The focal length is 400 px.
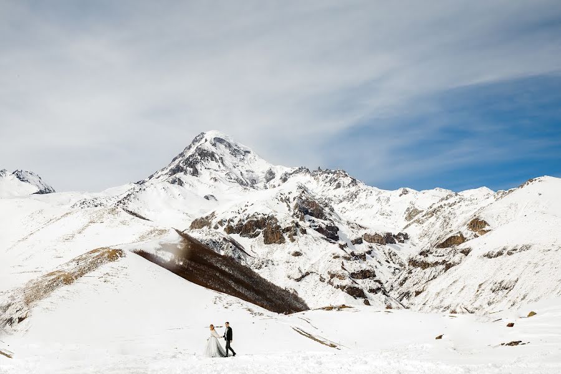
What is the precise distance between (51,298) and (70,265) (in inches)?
713

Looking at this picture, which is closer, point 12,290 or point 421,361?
point 421,361

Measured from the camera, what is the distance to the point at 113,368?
22812mm

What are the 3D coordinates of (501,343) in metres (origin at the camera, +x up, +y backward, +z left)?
(-10.12, -25.64, -14.27)

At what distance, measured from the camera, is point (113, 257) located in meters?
75.2

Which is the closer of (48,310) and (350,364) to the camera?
(350,364)

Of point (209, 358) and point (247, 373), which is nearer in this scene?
point (247, 373)

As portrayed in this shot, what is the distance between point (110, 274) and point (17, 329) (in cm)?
2174

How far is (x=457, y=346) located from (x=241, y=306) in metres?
44.8

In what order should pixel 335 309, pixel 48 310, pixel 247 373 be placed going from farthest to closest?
pixel 335 309, pixel 48 310, pixel 247 373

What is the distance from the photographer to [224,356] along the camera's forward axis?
28438mm

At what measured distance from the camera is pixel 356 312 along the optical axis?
65688mm

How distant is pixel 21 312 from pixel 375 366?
1855 inches

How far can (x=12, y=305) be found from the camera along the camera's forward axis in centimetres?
5306

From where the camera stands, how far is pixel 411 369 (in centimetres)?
2041

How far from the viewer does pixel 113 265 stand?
71.7 meters

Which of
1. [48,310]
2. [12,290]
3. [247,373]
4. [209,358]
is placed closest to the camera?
[247,373]

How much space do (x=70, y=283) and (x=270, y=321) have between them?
3070cm

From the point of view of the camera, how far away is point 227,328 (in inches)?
1137

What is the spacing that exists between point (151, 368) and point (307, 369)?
908cm

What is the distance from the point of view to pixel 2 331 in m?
45.5

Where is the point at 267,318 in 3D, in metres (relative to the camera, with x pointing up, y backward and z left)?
(-19.80, -59.94, 2.02)

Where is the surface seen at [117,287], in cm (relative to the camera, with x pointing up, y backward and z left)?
(-1607, -6338, 2601)
